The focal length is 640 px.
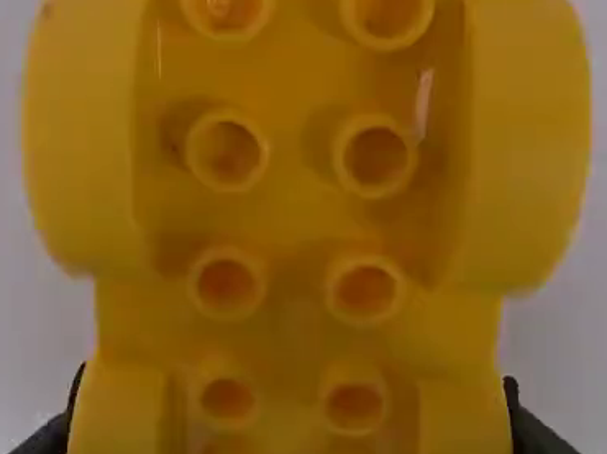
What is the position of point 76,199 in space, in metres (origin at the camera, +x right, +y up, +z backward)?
(-0.024, 0.003, -0.066)

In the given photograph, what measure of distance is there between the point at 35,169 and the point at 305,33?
32 mm

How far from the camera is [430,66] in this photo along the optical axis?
71 mm

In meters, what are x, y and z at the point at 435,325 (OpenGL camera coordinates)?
(0.016, -0.012, -0.080)

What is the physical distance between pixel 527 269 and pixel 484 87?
2.1 cm

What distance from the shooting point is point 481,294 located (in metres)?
0.075

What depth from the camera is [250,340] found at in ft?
0.265

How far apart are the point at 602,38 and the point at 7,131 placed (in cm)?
10.7

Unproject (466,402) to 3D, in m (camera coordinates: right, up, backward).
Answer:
(0.020, -0.022, -0.081)

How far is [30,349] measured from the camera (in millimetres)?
133

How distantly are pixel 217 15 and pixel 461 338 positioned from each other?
0.048 meters

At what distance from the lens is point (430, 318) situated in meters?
0.080

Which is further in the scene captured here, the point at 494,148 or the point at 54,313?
the point at 54,313

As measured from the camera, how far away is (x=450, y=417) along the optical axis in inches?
3.14

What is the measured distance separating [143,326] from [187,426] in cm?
1.5

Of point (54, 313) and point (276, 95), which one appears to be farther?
point (54, 313)

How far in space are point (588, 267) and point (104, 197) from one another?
89mm

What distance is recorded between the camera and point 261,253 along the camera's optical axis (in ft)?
0.251

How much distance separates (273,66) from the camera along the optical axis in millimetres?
70

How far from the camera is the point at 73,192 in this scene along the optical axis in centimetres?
6.6
